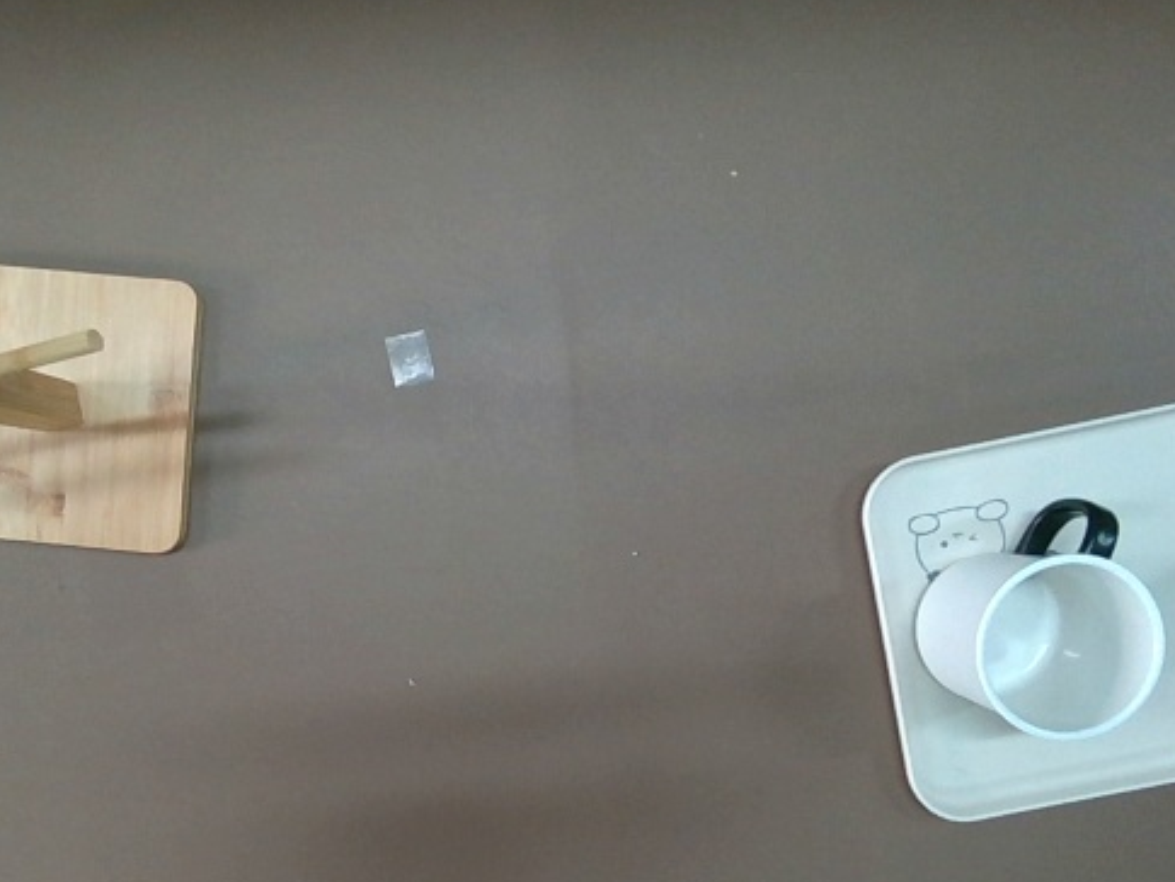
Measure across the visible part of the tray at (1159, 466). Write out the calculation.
Real size ≈ 22.1 cm
Edge pixels: (1044, 432), (1110, 794)
Size in the image = √((1110 − 1044)² + (794 − 432)²) = 368 px
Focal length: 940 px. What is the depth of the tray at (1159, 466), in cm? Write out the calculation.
Distance = focal length × real size / size in the image = 940 × 22.1 / 368 = 56.5 cm
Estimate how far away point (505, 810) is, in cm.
56.7
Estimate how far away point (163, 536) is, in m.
0.555
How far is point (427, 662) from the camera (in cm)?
56.4
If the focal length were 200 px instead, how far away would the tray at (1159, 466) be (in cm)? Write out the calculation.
Distance = focal length × real size / size in the image = 200 × 22.1 / 368 = 12.0 cm
